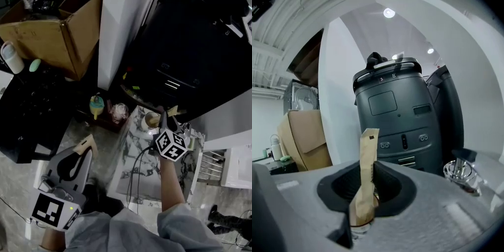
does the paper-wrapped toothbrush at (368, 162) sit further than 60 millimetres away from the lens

yes

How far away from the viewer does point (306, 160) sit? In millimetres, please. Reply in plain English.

It's about 310 millimetres away.

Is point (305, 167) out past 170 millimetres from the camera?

yes

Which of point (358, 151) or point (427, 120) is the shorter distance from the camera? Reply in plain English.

Point (427, 120) is the nearer one.

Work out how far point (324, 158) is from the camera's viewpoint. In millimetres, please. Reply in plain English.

It's about 437 millimetres away.

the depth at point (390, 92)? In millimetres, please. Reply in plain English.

It's about 425 millimetres away.

